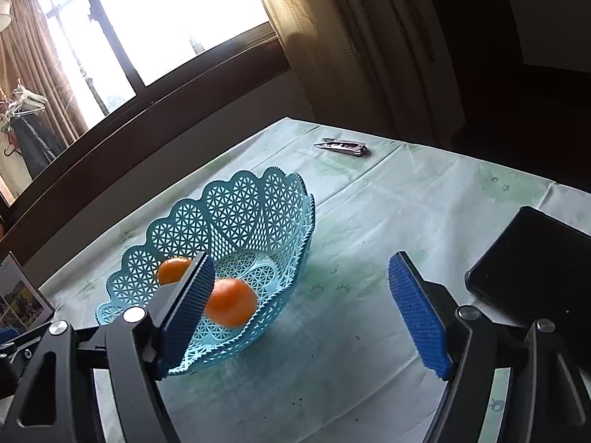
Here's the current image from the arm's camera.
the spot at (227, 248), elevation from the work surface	0 mm
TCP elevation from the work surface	68 mm
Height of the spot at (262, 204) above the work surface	27 mm
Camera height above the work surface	156 mm
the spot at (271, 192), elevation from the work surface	36 mm
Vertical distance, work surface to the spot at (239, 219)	19 mm
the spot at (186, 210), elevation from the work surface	46 mm
